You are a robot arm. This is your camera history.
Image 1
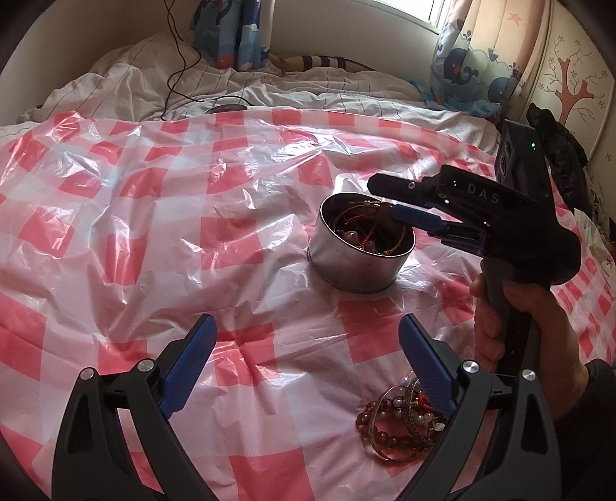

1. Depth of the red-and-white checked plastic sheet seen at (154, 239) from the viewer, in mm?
~189 millimeters
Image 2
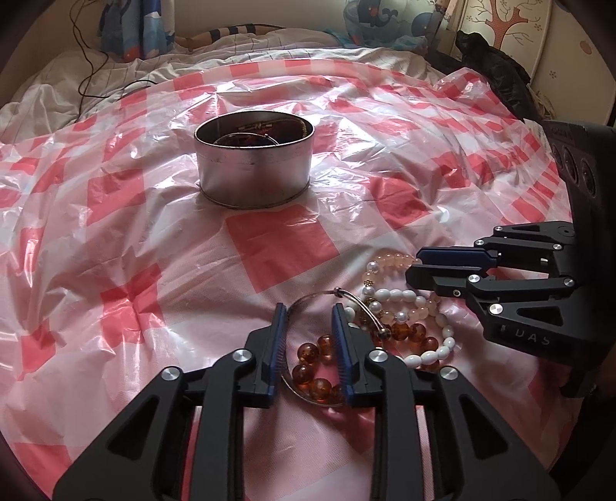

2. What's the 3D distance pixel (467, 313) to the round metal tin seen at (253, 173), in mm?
~176 millimeters
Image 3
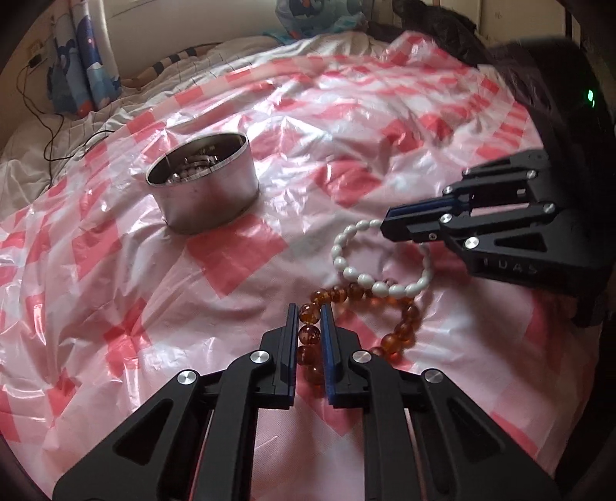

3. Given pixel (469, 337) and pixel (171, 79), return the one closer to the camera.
pixel (469, 337)
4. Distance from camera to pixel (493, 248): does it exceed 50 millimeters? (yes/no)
yes
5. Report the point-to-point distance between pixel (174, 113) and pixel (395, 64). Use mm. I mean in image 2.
~739 millimeters
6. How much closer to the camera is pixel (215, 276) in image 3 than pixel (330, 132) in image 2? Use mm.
105 millimeters
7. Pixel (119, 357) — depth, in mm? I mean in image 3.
~116 millimeters
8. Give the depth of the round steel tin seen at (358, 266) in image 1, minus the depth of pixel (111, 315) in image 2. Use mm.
86 millimeters
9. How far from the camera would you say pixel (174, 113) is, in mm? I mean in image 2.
~234 millimeters
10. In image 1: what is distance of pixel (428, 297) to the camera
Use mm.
~213 millimeters
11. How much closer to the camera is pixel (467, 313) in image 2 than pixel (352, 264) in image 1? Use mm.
65 millimeters
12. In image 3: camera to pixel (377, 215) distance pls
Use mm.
~177 millimeters
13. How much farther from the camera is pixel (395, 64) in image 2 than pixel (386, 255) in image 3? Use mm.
419 millimeters
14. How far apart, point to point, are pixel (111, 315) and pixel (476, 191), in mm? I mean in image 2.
~344 millimeters
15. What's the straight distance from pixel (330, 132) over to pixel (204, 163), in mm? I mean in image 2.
~159 millimeters
